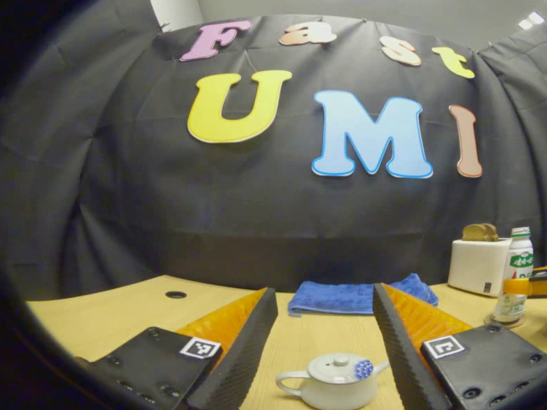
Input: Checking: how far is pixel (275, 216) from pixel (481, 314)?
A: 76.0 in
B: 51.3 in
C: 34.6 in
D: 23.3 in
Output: D
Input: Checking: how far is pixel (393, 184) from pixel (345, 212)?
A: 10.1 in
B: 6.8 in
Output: B
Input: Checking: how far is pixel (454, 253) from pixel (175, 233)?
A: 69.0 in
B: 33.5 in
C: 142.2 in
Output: B
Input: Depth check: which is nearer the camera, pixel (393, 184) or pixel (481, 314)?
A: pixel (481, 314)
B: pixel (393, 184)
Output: A
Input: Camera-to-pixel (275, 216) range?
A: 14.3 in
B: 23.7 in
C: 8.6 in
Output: B
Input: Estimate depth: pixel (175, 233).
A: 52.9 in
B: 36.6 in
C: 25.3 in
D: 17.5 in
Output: C
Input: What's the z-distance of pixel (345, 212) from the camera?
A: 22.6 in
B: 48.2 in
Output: A
